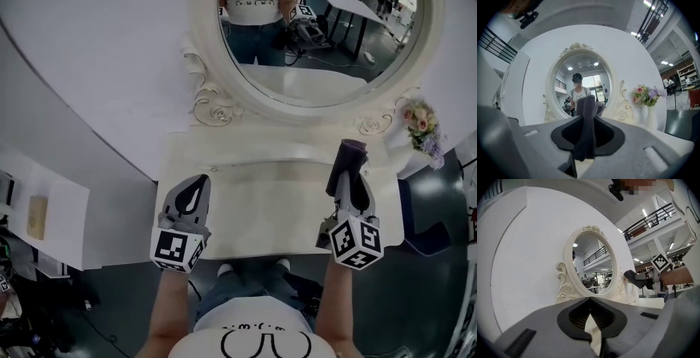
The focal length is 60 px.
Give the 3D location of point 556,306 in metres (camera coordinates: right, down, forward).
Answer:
(-0.047, 0.055, 0.067)

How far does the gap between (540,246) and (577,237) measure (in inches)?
11.12

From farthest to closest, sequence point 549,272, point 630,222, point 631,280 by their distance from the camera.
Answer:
1. point 630,222
2. point 549,272
3. point 631,280

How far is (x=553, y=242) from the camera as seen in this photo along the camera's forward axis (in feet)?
1.123

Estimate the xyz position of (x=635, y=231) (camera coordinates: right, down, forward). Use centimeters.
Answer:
(270.3, -213.1, 233.2)

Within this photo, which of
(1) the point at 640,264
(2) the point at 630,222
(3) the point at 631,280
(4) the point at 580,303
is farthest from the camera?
(1) the point at 640,264

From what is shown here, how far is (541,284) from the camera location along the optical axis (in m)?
0.264

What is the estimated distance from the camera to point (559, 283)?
315mm

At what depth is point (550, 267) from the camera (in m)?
0.308

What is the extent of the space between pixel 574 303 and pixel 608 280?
0.493m

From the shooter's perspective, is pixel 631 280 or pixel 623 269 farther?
pixel 623 269

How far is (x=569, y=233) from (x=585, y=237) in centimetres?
14.7

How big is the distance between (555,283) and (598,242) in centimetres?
55.6

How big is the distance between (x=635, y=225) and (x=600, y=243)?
3964 millimetres

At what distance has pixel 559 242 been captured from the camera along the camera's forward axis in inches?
14.41

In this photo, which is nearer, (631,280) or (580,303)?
(580,303)

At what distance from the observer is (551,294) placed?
10.89 inches

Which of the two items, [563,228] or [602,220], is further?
[602,220]

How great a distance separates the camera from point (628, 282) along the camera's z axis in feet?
1.960

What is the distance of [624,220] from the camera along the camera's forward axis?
3013 mm

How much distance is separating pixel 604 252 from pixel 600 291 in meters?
0.408

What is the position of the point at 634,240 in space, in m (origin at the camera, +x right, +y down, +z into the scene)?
(2.405, -1.453, 2.267)

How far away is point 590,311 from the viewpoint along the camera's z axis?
100 mm
